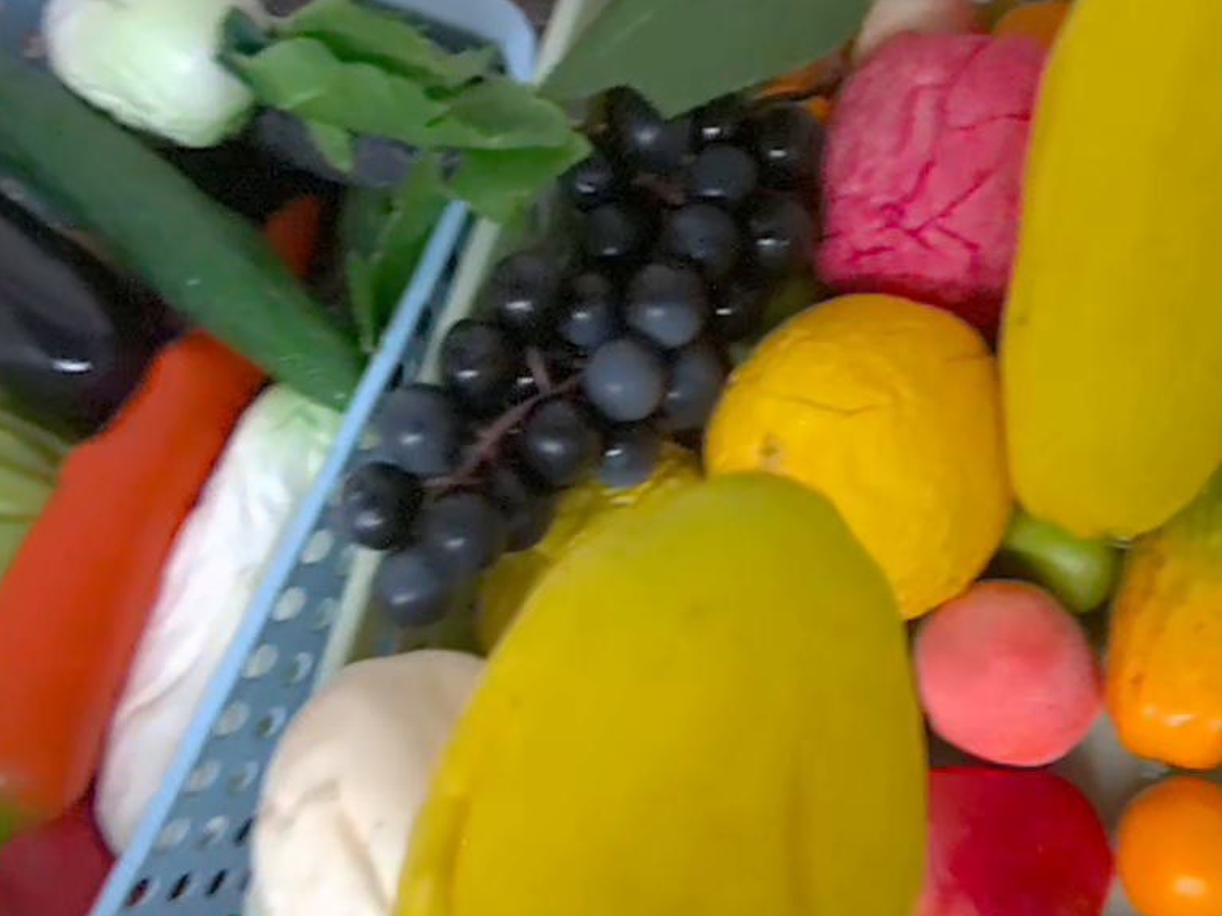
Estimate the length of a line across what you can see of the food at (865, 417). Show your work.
Real size ~ 6.4 cm
Edge pixels: (763, 341), (1006, 522)
Size in pixels = sqrt((1006 - 763)**2 + (522 - 341)**2) = 303 px
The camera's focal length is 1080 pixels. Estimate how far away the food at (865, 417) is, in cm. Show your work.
Distance = focal length * real size / size in pixels = 1080 * 6.4 / 303 = 22.8 cm
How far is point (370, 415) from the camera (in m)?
0.26
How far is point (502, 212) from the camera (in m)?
0.24
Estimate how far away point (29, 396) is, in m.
0.30
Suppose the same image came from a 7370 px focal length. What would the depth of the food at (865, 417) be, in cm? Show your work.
Distance = focal length * real size / size in pixels = 7370 * 6.4 / 303 = 155.7 cm
